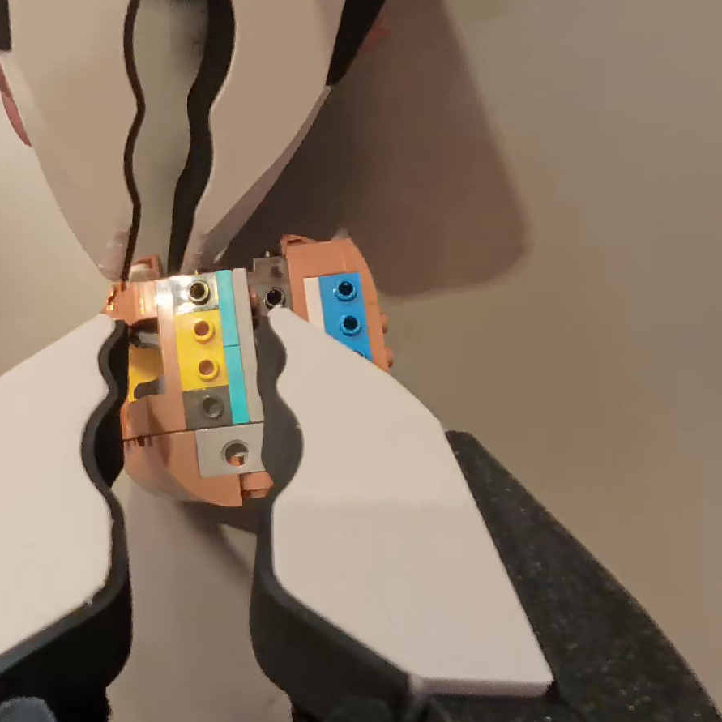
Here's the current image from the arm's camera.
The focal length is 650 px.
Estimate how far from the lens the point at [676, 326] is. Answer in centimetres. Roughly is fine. 20 centimetres
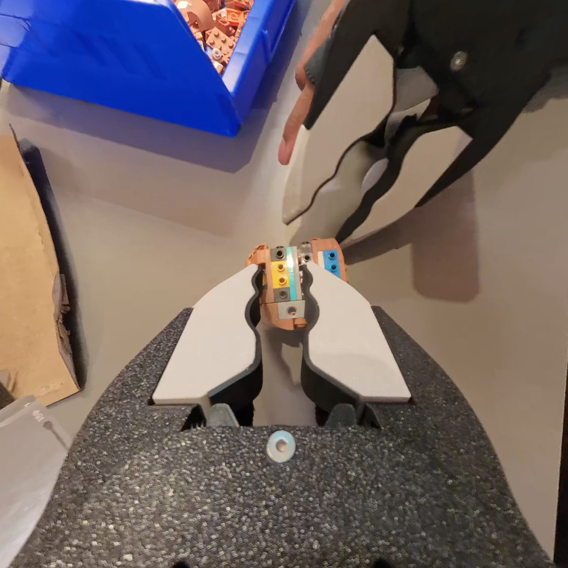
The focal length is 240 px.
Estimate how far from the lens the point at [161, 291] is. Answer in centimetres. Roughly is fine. 20 centimetres
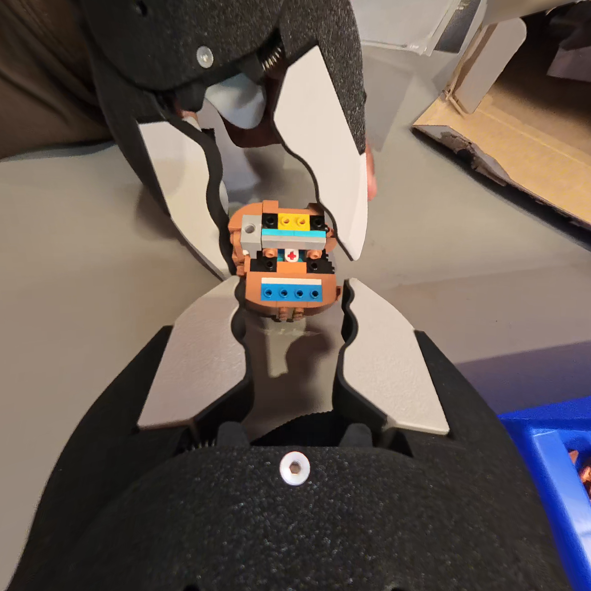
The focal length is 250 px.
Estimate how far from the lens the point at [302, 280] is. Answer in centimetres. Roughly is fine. 13 centimetres
